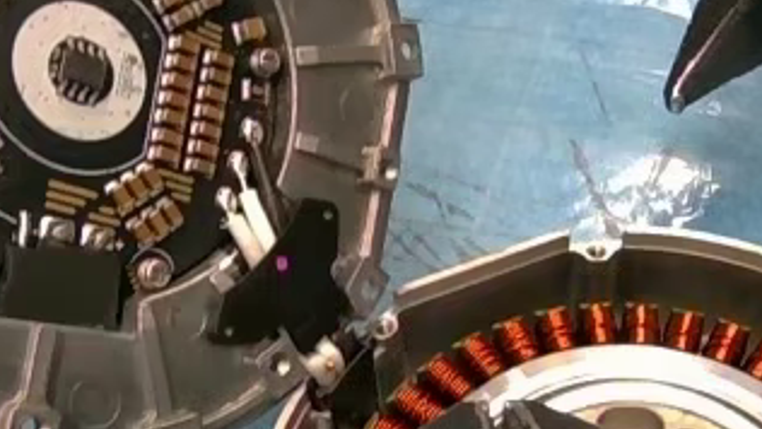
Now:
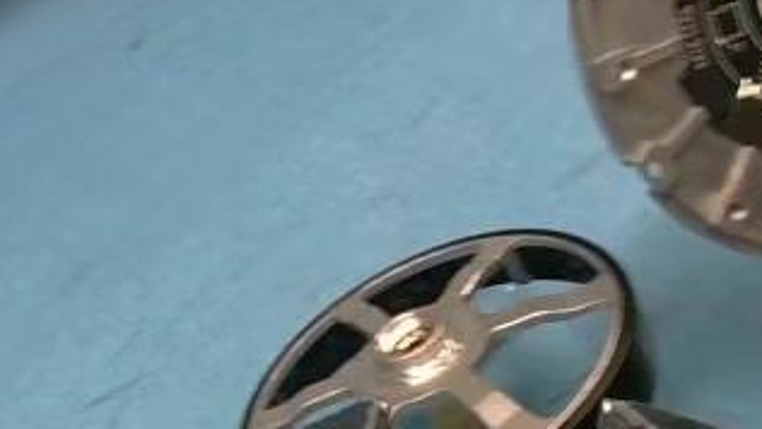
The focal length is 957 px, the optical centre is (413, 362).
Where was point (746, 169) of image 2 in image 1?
[48, 357]
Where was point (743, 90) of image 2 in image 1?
[28, 229]
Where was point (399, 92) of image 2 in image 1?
out of view
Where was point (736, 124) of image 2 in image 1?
[20, 287]
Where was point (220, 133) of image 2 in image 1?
out of view
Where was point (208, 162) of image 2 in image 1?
out of view
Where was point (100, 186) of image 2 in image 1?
out of view
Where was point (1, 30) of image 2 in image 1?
out of view
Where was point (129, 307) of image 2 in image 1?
out of view
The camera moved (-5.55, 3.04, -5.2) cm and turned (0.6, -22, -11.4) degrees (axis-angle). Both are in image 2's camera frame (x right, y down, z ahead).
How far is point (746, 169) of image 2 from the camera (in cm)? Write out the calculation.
In image 1: (48, 357)
Lens distortion: small
Corrected for the turn = (48, 357) rotated by (-0.6, 22, 11.4) degrees = (436, 335)
Disparity in x = 436 - 746 = -310 px
Pixels from centre = 436 - 413 = 23 px
Depth = (focal length · move right - pixels from centre · move ahead) / disparity = (957 · (-5.55) - 23 · (-5.2)) / (-310) = (-5311.35 - (-119.6)) / (-310) = -5191.75 / (-310) = 16.7 cm
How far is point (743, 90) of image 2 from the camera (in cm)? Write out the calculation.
In image 1: (28, 229)
Lens distortion: small
Corrected for the turn = (28, 229) rotated by (-0.6, 22, 11.4) degrees = (442, 215)
Disparity in x = 442 - 743 = -301 px
Pixels from centre = 442 - 413 = 29 px
Depth = (focal length · move right - pixels from centre · move ahead) / disparity = (957 · (-5.55) - 29 · (-5.2)) / (-301) = (-5311.35 - (-150.8)) / (-301) = -5160.55 / (-301) = 17.1 cm
